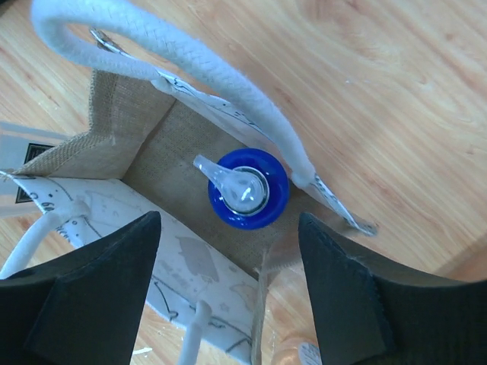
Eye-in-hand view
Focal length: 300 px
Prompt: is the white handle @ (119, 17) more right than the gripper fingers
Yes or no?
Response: No.

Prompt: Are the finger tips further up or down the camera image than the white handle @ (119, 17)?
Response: Down.

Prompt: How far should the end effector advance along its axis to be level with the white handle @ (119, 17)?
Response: Approx. 11 millimetres.

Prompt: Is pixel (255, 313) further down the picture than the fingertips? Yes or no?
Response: Yes.

